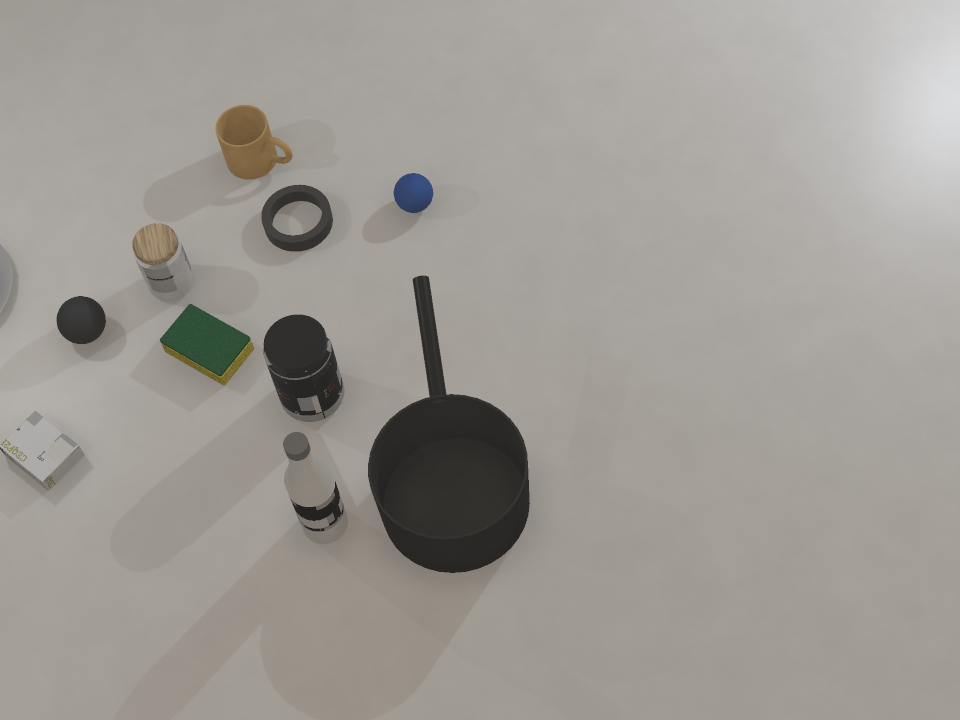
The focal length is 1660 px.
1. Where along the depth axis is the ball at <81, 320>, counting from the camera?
Roughly 2.27 meters
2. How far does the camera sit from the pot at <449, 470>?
Roughly 2.18 meters
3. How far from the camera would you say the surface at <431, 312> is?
Roughly 2.15 meters
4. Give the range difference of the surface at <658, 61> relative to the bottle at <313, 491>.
Roughly 0.48 meters
